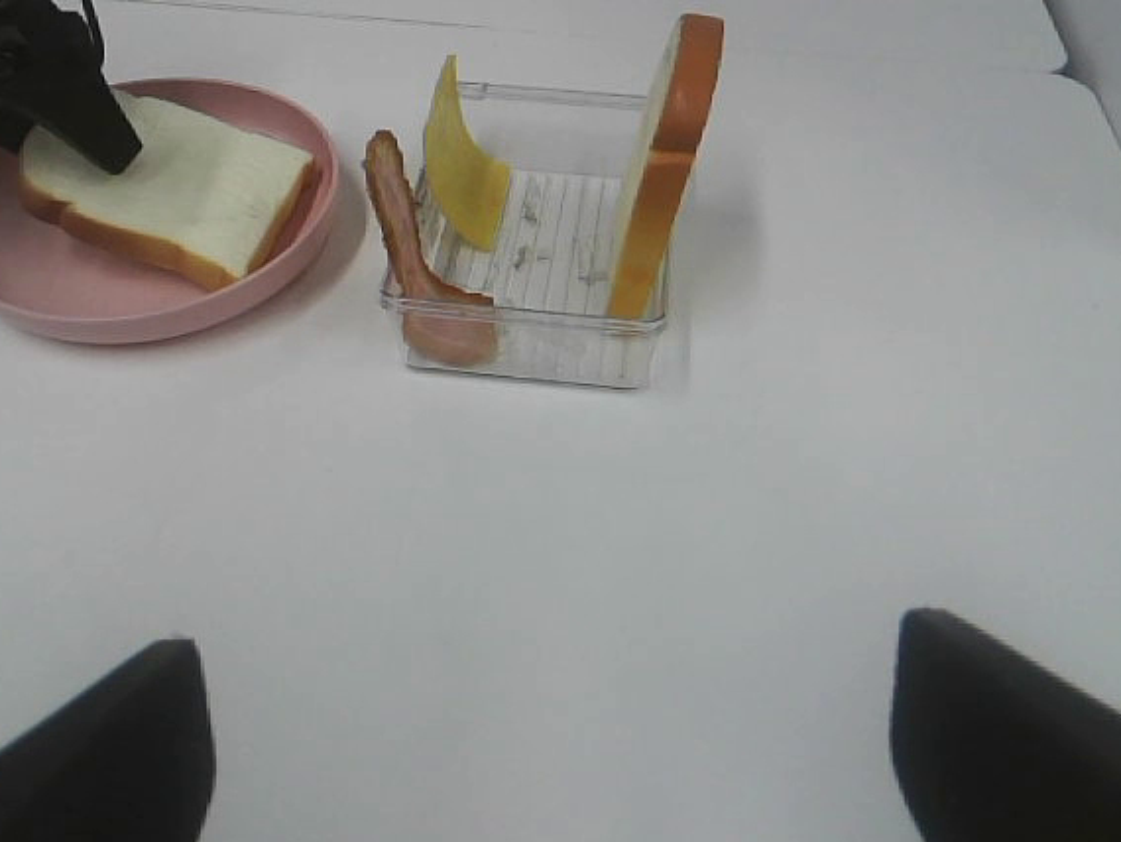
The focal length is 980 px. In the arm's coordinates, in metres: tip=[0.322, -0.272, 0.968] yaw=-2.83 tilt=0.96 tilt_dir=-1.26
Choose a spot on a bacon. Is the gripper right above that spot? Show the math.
Bacon: at (451, 339)
Where the gripper would land: below the image
Gap right in the image ≈ -0.032 m
Gap up in the image ≈ 0.257 m
Image right, in the arm's axes = (cos(yaw), sin(yaw)) = (cos(-2.83), sin(-2.83)) = (-0.952, -0.307)
Image up, in the arm's axes = (-sin(yaw), cos(yaw)) = (0.307, -0.952)
Move = gap right × image right + gap up × image up = -0.032 × (-0.952, -0.307) + 0.257 × (0.307, -0.952) = (0.109, -0.235) m
New position = tip + move = (0.322, -0.272) + (0.109, -0.235) = (0.431, -0.507) m
Length of the move = √(0.109² + (-0.235)²) = 0.259 m
Lined up (within 0.02 m)? 0.259 ≥ 0.02, so no
